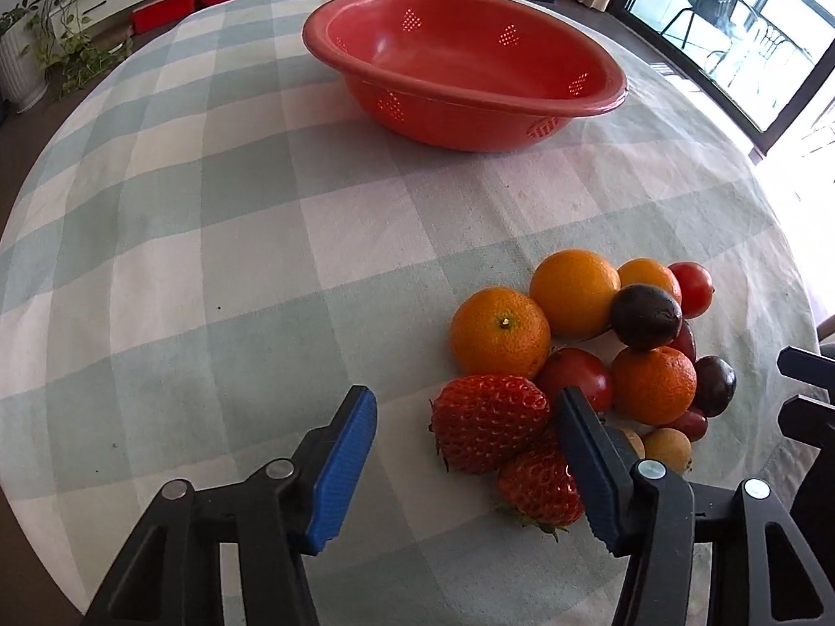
What's the actual width across the large strawberry near (x=488, y=422)?
38 millimetres.

Is it the smaller strawberry near (x=541, y=488) or the checked tablecloth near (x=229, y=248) that's closer to the camera?
The smaller strawberry.

distance camera the red colander bowl
255 millimetres.

